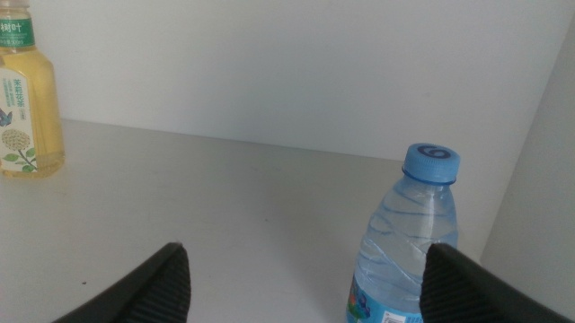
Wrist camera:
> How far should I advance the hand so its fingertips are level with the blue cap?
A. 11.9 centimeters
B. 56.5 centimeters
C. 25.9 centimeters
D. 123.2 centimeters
A. 11.9 centimeters
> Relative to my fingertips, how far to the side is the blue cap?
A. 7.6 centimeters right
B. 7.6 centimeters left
A. 7.6 centimeters right
